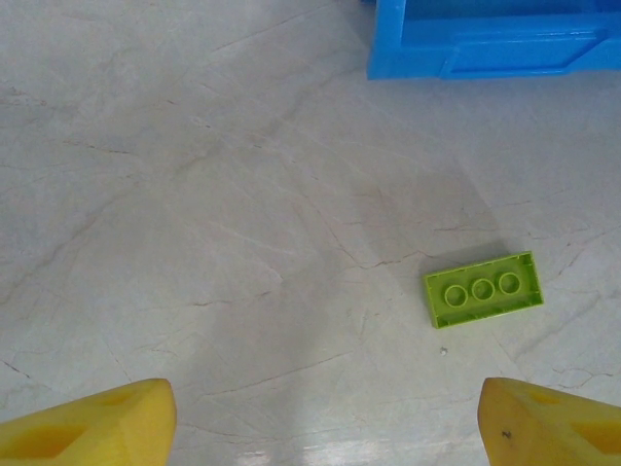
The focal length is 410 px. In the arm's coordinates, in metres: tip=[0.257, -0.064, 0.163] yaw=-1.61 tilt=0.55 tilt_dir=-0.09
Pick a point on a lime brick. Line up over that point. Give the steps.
Lime brick: at (483, 290)
Where the gripper would land: (317, 330)
Offset right in the picture ~ 0.095 m
Offset up in the picture ~ 0.023 m
Picture right, in the arm's axes = (cos(yaw), sin(yaw)) = (cos(-1.61), sin(-1.61)) = (-0.039, -0.999)
Picture up, in the arm's axes = (-sin(yaw), cos(yaw)) = (0.999, -0.039)
Move = offset right * picture right + offset up * picture up = 0.095 * (-0.039, -0.999) + 0.023 * (0.999, -0.039) = (0.019, -0.096) m
New position = tip + move = (0.257, -0.064) + (0.019, -0.096) = (0.276, -0.160) m
Length of the move = sqrt(0.019**2 + (-0.096)**2) = 0.098 m
Lined up before moving (within 0.02 m)? 0.098 >= 0.02, so no
